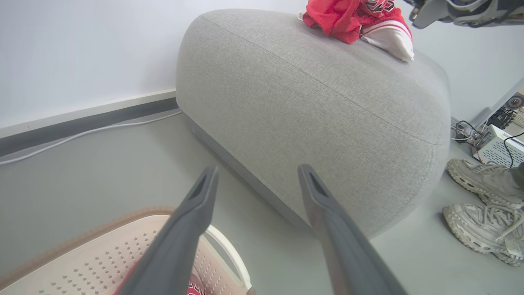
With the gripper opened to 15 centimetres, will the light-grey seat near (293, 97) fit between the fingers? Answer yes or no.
No.
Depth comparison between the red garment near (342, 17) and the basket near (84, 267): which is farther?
The red garment.
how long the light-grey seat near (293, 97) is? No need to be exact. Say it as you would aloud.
Fifty-three centimetres.
